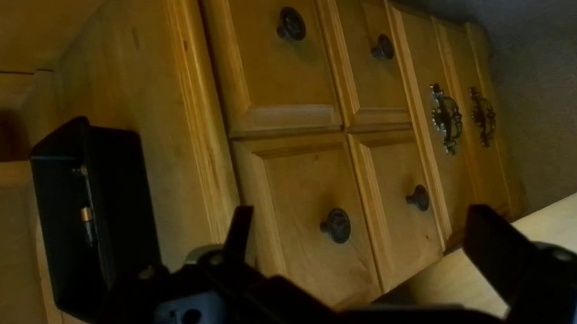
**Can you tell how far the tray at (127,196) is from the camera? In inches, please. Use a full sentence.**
Looking through the camera, the tray at (127,196) is about 12.8 inches away.

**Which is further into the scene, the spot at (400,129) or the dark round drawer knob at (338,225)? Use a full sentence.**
Comparing the spot at (400,129) with the dark round drawer knob at (338,225), the object at greater depth is the spot at (400,129).

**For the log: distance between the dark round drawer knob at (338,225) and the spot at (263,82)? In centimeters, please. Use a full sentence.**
The vector from the dark round drawer knob at (338,225) to the spot at (263,82) has a length of 14.0 centimeters.

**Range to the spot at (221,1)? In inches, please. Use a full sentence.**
Seen from the camera, the spot at (221,1) lies at a depth of 12.8 inches.

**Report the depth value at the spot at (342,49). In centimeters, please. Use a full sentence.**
The spot at (342,49) lies at roughly 43.1 centimeters from the camera.

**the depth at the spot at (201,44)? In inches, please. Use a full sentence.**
The spot at (201,44) is at a depth of 11.5 inches.

